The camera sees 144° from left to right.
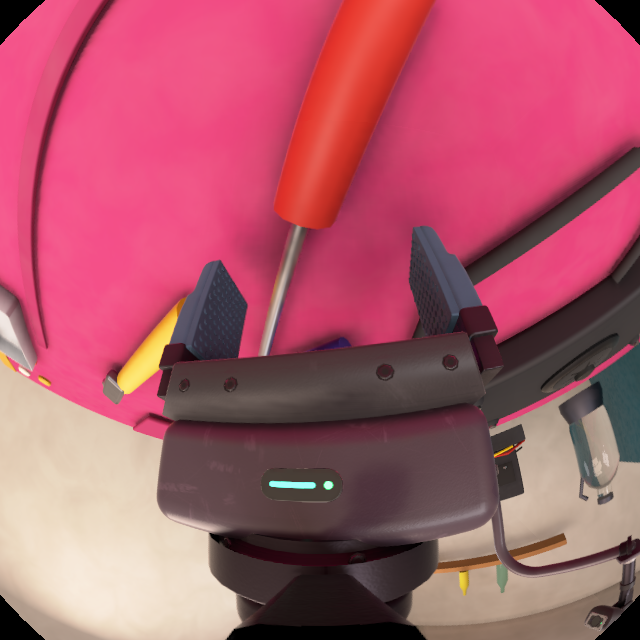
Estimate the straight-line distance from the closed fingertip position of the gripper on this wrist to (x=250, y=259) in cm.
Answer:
5.4

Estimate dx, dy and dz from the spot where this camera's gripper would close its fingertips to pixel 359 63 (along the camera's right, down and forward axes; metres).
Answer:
(0.014, -0.059, -0.076)

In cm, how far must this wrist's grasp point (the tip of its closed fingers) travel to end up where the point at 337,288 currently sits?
5.6

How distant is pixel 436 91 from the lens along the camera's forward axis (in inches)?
3.04

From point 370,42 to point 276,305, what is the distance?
0.489 feet

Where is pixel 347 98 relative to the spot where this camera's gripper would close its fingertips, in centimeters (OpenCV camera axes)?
(1.0, -5.0, -6.5)

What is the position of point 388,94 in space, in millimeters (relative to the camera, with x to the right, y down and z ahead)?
(26, -85, 67)

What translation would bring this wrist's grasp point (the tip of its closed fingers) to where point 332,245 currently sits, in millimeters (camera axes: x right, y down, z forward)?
(8, -20, 24)

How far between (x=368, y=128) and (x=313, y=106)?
2.2cm

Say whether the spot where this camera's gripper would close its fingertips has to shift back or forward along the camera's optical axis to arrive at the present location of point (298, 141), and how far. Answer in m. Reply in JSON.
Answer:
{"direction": "back", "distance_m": 0.047}

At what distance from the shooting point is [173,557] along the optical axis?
1029 mm

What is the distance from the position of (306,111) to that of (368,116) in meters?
0.023

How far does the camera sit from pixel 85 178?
90 mm

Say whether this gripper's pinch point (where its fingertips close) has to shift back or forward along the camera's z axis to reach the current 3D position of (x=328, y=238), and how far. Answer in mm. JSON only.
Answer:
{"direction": "forward", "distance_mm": 20}

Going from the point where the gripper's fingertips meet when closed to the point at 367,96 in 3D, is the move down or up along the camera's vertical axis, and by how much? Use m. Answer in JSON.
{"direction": "up", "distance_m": 0.052}

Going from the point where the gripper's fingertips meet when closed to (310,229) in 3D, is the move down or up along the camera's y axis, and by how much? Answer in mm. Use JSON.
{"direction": "up", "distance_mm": 27}

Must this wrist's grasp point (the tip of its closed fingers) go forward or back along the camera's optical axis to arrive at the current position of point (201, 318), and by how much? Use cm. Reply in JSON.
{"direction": "back", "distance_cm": 2.9}

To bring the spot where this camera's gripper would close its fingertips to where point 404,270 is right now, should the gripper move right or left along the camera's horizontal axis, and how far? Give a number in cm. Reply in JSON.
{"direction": "right", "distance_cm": 6.0}

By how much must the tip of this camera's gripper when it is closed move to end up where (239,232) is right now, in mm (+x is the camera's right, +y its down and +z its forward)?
(-48, -26, 12)

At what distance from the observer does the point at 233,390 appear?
0.067 meters
